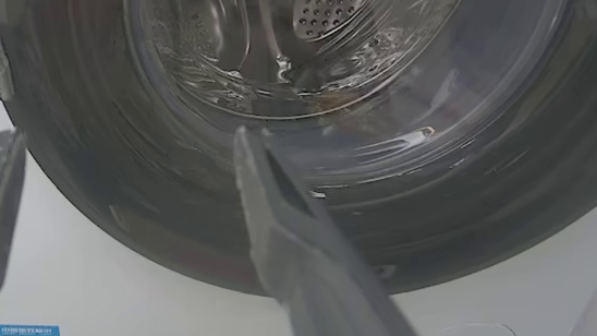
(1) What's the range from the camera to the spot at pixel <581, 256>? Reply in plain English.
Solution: The depth is 23.8 inches.
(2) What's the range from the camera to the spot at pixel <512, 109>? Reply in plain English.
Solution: The depth is 18.0 inches.
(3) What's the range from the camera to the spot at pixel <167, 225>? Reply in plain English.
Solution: The depth is 17.1 inches.
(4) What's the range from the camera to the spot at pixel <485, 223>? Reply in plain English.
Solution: The depth is 19.1 inches.
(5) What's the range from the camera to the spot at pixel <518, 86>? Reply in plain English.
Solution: The depth is 17.8 inches.
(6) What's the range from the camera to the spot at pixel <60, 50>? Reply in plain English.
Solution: The depth is 13.6 inches.
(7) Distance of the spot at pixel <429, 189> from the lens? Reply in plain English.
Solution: About 19.0 inches.
